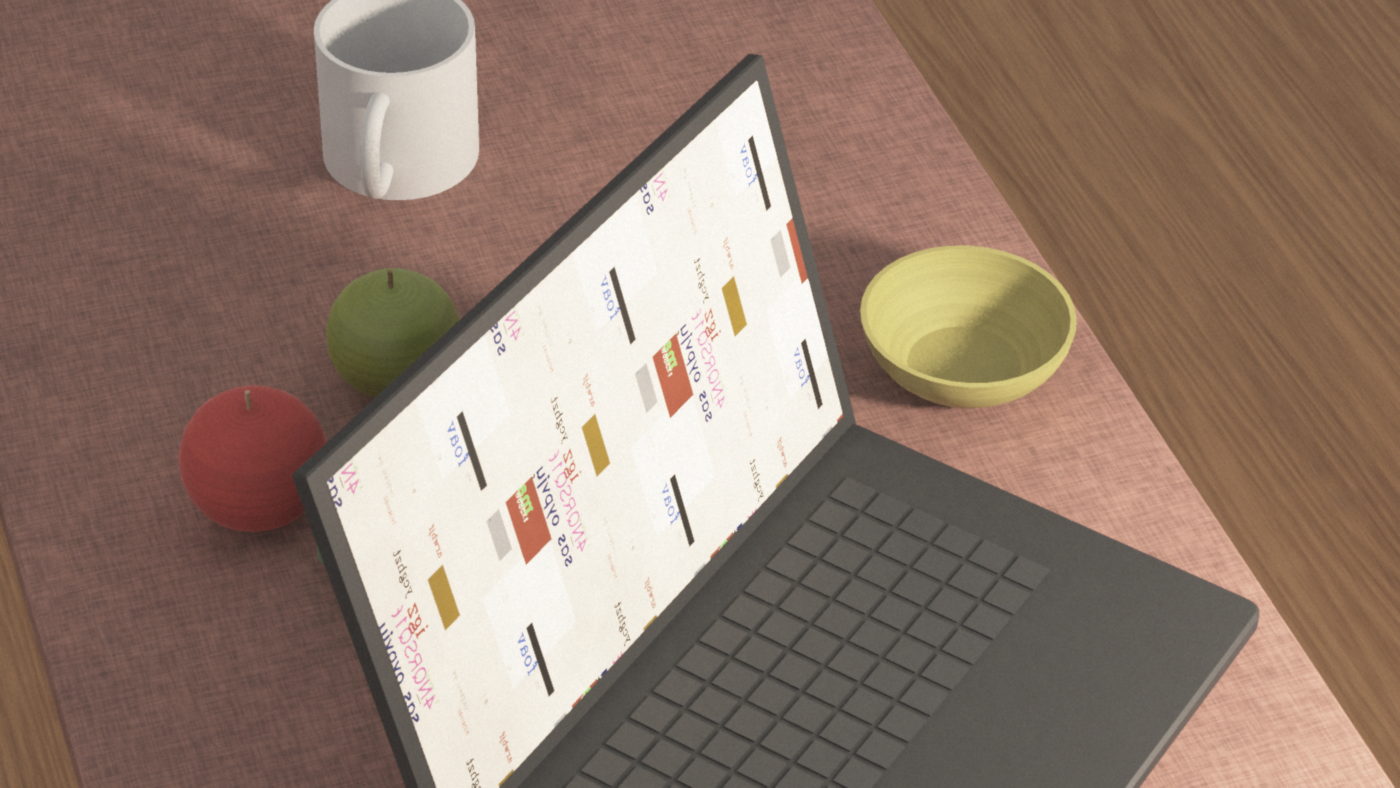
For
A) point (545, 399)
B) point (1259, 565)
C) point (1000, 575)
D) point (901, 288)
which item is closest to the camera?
point (545, 399)

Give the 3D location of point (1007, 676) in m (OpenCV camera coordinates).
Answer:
(0.139, 0.128, 1.551)

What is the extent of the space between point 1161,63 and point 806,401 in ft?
5.543

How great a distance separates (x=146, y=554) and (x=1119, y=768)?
46.8cm

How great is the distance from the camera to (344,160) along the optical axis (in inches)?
71.26

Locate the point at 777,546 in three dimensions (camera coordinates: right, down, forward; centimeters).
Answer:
(3.6, 7.2, 161.1)

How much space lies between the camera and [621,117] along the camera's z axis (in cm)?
187.1

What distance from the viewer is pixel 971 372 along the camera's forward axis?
1715 mm

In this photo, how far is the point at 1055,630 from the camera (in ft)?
5.161

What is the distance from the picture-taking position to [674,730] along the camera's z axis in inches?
59.95

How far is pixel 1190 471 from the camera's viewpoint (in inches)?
111.64

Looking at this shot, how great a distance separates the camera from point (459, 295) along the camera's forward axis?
1.759 m

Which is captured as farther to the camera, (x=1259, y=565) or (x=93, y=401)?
(x=1259, y=565)

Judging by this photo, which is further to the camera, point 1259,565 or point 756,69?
point 1259,565

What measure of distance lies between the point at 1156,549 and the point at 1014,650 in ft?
0.356

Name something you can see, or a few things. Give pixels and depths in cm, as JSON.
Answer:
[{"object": "mug", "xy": [401, 111], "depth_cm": 177.6}]

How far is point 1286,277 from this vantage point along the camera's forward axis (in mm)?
3021

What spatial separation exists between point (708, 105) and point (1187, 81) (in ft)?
5.773
